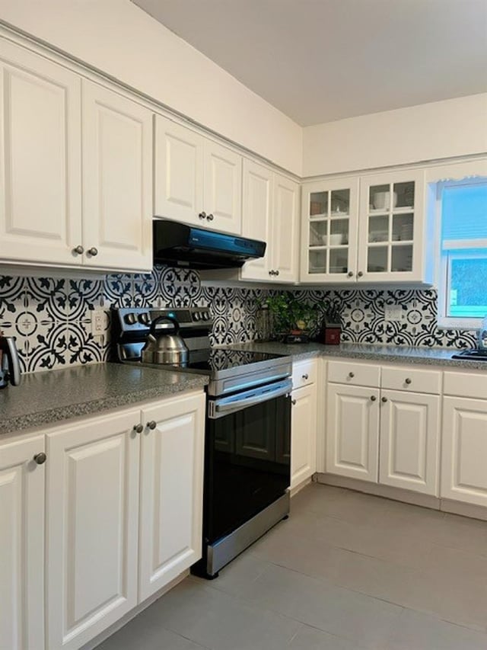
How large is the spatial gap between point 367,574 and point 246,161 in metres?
2.24

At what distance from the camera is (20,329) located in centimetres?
196

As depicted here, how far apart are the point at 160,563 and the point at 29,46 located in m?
1.92

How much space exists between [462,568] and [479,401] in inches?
34.5

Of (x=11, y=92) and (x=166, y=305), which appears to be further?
(x=166, y=305)

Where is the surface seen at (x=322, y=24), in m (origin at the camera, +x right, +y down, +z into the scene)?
(0.35, -1.32, 2.12)

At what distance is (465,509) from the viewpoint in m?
2.80

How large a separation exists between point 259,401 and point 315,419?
0.92m

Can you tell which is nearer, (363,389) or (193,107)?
(193,107)

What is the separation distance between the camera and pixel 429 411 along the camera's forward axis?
2824 millimetres

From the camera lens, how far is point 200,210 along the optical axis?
245 centimetres

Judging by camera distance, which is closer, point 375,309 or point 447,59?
point 447,59

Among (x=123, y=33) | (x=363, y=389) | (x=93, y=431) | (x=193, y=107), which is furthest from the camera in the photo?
(x=363, y=389)

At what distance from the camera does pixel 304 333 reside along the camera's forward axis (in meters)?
3.55

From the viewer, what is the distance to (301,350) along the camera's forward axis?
9.85 feet

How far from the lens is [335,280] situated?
332 cm

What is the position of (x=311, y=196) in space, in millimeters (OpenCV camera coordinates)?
(481, -902, 3410)

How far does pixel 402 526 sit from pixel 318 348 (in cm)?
115

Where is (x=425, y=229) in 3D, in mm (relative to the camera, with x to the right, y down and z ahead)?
(1141, -596, 3025)

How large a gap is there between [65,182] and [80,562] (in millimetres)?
1306

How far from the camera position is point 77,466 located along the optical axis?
150 cm

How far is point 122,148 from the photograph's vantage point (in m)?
2.00

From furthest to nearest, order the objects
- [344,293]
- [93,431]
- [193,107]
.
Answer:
[344,293], [193,107], [93,431]
